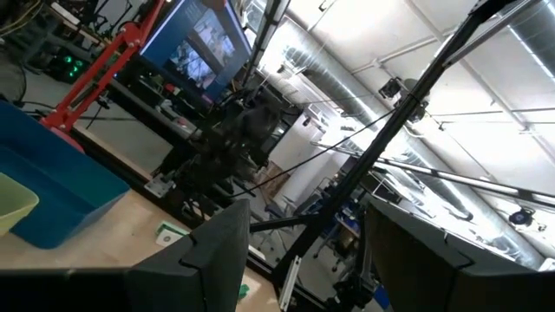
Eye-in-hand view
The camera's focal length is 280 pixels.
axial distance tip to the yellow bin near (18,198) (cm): 19
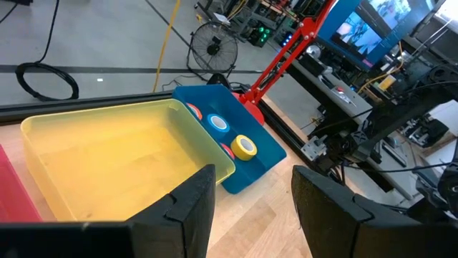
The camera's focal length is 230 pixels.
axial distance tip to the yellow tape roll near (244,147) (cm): 40
